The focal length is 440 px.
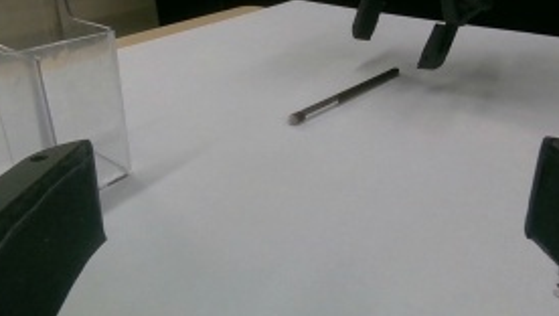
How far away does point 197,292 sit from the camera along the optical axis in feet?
0.619

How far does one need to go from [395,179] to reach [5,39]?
0.233 metres

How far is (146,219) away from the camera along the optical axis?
227 millimetres

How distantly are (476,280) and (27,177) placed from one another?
18.9cm

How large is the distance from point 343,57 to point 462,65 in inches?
4.78

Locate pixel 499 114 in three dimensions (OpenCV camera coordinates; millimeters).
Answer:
(177, -35, 355)

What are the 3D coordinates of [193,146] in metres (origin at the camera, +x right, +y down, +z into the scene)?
(-0.057, -0.008, 0.293)

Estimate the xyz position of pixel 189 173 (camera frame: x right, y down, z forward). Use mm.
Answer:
(-54, 9, 266)

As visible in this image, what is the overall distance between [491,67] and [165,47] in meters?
0.342

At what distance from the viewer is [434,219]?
0.779 feet

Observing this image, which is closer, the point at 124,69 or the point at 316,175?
the point at 316,175

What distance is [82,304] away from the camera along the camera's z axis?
0.592ft

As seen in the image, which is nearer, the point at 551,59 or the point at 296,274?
the point at 296,274

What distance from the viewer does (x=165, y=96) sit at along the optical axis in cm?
36.2

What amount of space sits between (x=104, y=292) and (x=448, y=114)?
0.281m

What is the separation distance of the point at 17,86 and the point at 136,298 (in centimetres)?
10.5

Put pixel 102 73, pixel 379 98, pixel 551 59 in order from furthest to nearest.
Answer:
pixel 551 59
pixel 379 98
pixel 102 73

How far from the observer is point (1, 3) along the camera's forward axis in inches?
8.53

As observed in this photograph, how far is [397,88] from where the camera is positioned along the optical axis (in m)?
0.391

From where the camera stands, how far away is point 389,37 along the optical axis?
0.524 metres

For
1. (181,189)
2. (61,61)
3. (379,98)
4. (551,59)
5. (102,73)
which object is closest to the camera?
(61,61)

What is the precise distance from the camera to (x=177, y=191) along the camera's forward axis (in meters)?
0.249
